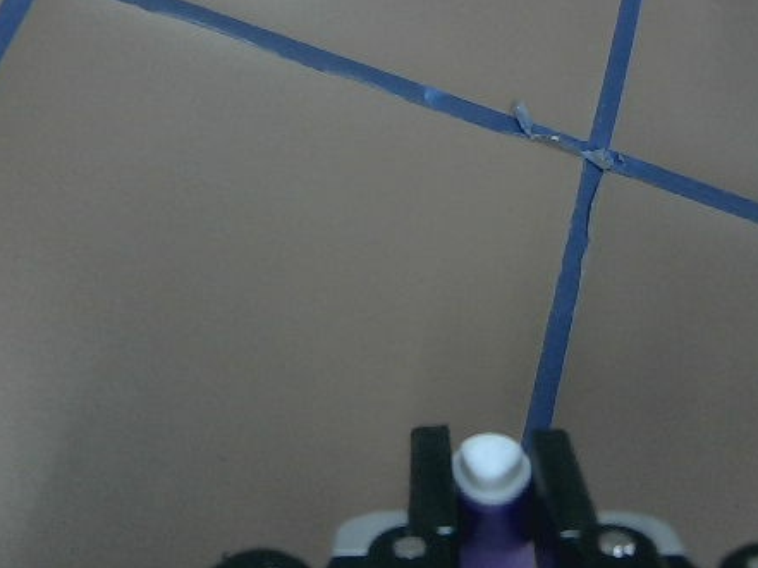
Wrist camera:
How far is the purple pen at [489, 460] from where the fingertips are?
0.020 m.
